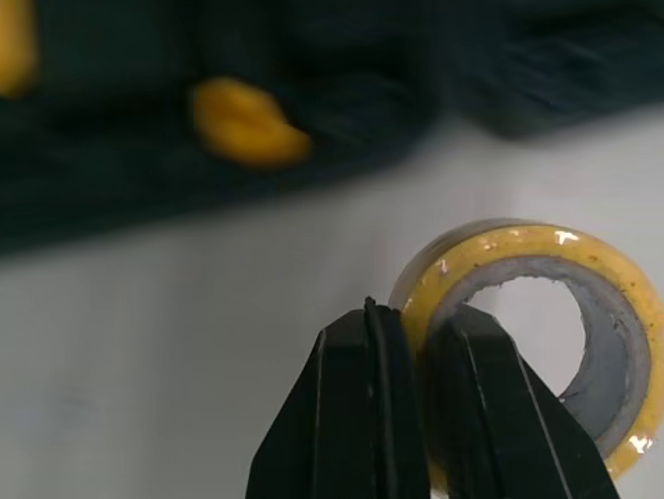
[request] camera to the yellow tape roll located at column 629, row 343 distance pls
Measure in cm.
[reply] 8.6
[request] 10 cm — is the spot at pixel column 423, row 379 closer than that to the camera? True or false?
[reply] True.
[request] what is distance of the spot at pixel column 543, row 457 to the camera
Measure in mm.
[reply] 60
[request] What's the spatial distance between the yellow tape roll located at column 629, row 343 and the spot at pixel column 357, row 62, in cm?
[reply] 9.4
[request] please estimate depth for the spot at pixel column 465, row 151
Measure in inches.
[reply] 5.7
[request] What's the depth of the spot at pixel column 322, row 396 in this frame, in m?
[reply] 0.068
